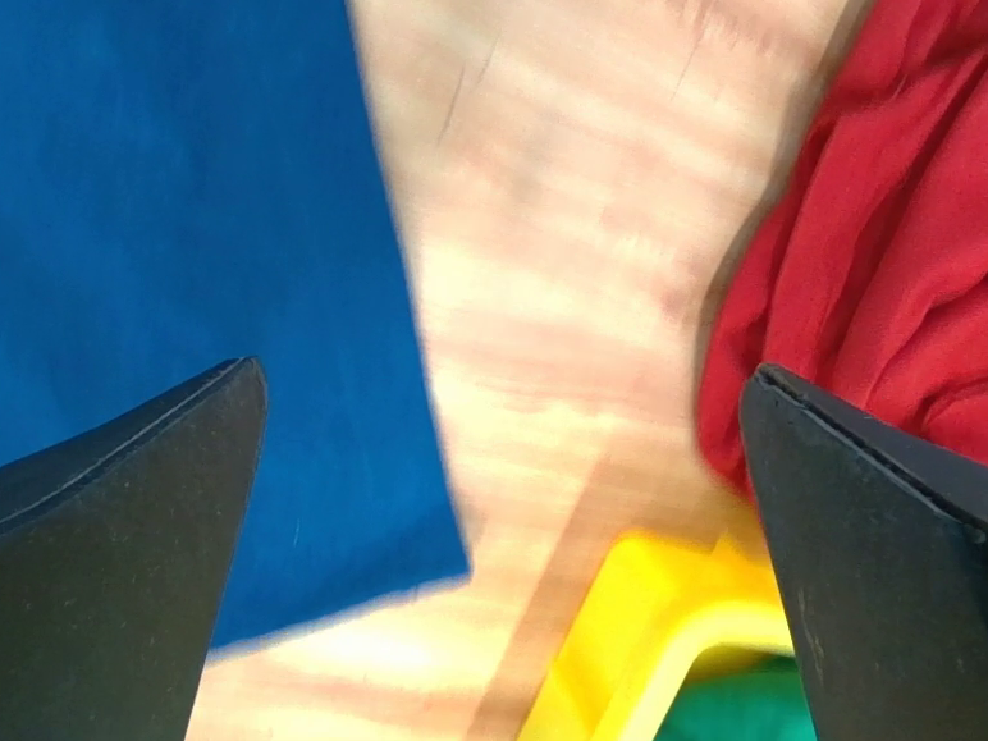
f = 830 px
The yellow bin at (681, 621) lies roughly 12.8 cm from the fingertips.
Projected onto the approach axis, the distance from the fingertips to the lighter blue cloth at (44, 205) comes to 6.2 cm.
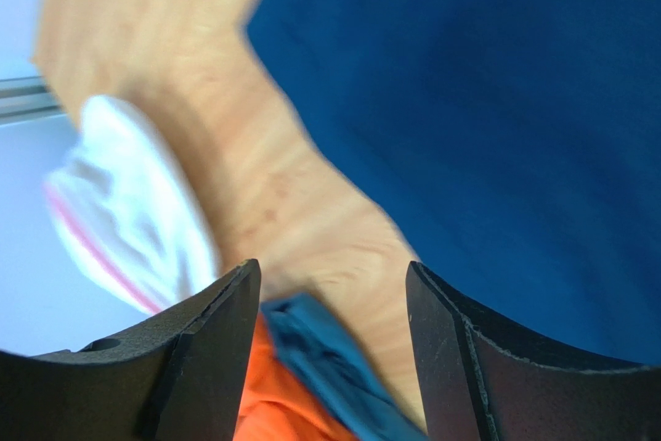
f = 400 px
The navy cloth at (320, 353) lies roughly 14.5 cm from the fingertips.
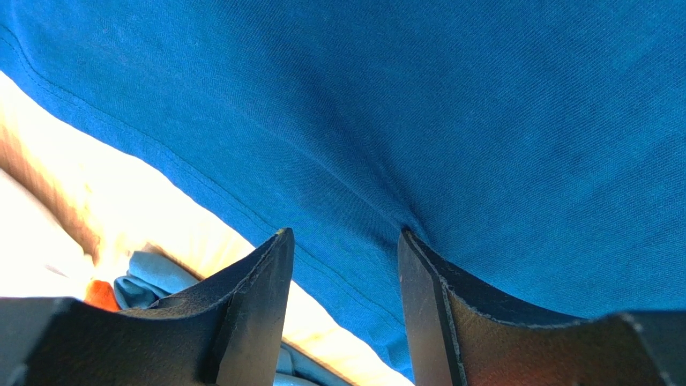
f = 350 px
The navy cloth at (470, 121) lies roughly 6.9 cm from the fingertips.
